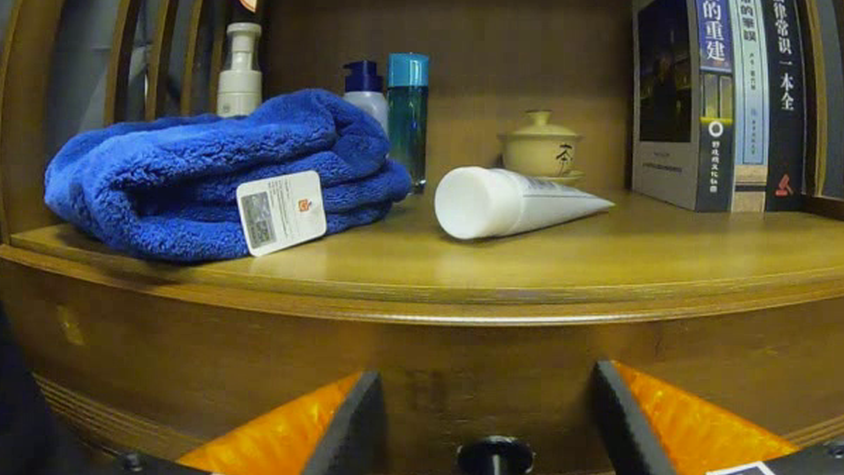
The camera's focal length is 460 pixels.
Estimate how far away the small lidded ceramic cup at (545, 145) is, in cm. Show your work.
Actual size: about 7.5 cm
Endpoints: (502, 140), (577, 149)
Apparent size = sqrt((577 - 502)^2 + (149 - 140)^2) = 76 px
Distance = focal length * actual size / apparent size = 460 * 7.5 / 76 = 45.4 cm
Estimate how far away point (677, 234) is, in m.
0.262
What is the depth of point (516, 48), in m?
0.516
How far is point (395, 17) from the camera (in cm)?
50.9
